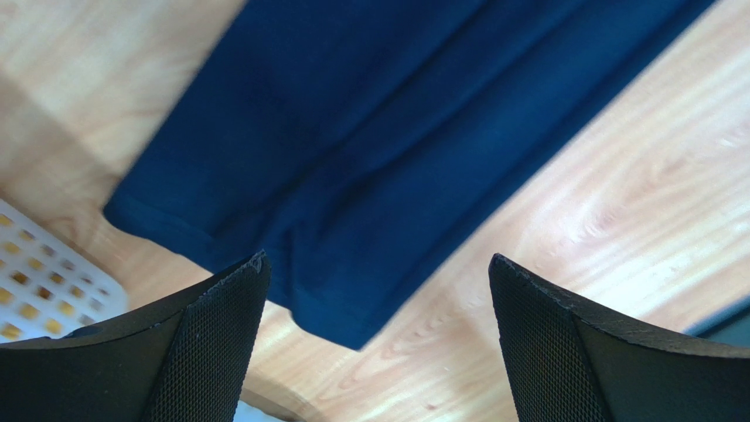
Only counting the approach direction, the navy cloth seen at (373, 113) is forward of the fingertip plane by 0.089 metres.
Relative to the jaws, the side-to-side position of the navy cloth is 0.004 metres to the left.
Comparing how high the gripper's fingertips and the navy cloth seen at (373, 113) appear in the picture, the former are lower.
